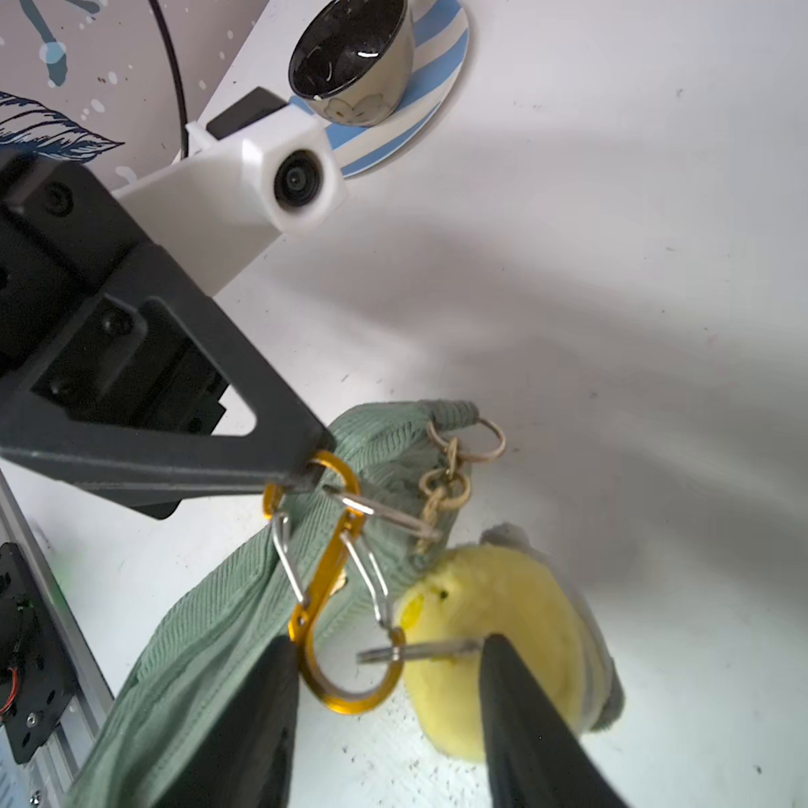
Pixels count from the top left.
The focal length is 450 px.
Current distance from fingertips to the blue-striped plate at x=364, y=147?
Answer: Approximately 40.0 centimetres.
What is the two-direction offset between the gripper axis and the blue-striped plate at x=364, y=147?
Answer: 2.3 centimetres left / 9.5 centimetres up.
